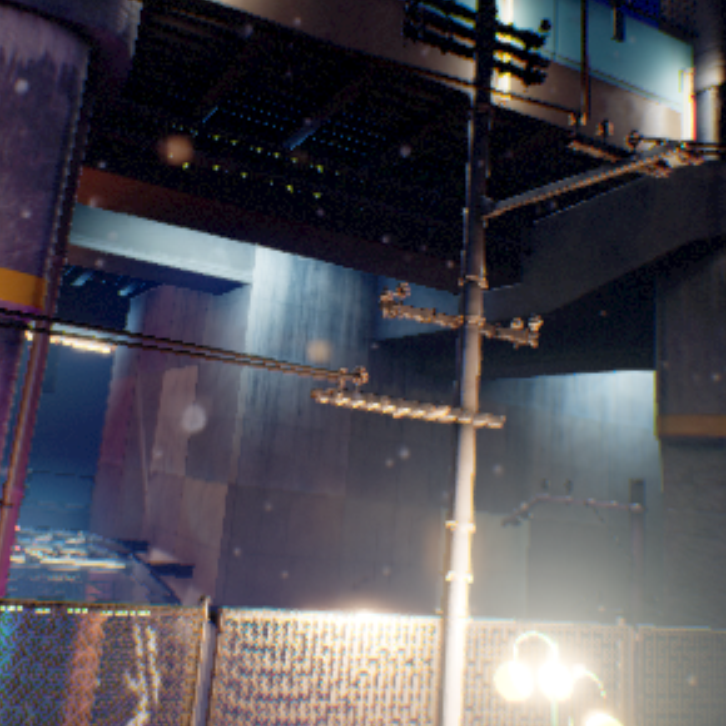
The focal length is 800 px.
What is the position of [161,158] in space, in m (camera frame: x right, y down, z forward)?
(-3.45, -3.49, 12.99)

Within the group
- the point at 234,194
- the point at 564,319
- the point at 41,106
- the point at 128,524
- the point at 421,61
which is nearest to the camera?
the point at 41,106

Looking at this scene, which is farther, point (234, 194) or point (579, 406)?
point (579, 406)

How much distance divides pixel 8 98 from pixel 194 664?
5.78m

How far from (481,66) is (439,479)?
50.5 ft

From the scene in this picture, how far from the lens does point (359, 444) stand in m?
21.1

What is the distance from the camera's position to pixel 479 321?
795 cm

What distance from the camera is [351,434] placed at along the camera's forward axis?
21.0 m

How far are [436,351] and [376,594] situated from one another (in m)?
6.28

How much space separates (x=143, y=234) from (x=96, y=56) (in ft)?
32.5

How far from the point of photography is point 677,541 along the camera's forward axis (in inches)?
561

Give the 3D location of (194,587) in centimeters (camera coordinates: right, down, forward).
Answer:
(-420, 532, 1979)

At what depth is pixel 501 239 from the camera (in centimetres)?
1646

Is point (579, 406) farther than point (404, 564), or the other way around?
point (579, 406)

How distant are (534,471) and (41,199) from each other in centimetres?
1876

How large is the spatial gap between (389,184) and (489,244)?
2.61 metres

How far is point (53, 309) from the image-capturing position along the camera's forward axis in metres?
8.76

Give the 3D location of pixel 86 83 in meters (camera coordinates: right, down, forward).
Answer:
(-3.36, -3.39, 9.03)

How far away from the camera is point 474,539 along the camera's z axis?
75.0ft

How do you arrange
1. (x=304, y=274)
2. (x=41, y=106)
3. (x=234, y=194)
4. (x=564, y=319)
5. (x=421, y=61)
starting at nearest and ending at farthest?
(x=41, y=106)
(x=421, y=61)
(x=234, y=194)
(x=564, y=319)
(x=304, y=274)

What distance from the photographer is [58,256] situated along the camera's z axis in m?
8.78

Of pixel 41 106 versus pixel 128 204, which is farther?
pixel 128 204

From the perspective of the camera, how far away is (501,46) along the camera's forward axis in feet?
28.5
